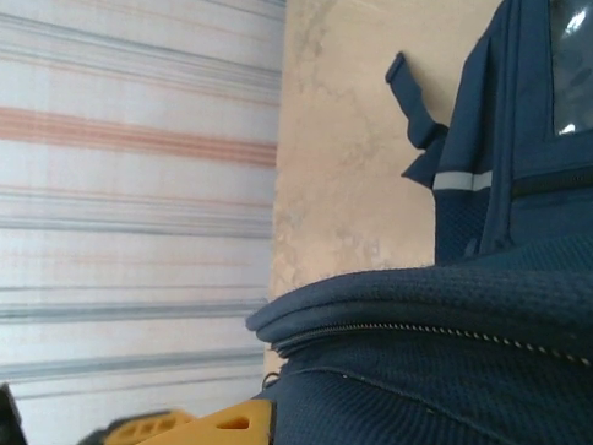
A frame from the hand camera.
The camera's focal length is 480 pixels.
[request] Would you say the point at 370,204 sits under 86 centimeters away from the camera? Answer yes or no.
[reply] yes
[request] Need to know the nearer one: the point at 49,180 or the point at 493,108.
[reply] the point at 493,108
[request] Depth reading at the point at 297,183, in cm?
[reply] 59.3 centimeters
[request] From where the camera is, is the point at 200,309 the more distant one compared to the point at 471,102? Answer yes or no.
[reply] yes
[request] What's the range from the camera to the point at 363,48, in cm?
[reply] 48.6 centimeters
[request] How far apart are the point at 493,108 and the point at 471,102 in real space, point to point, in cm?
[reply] 1.7 centimeters
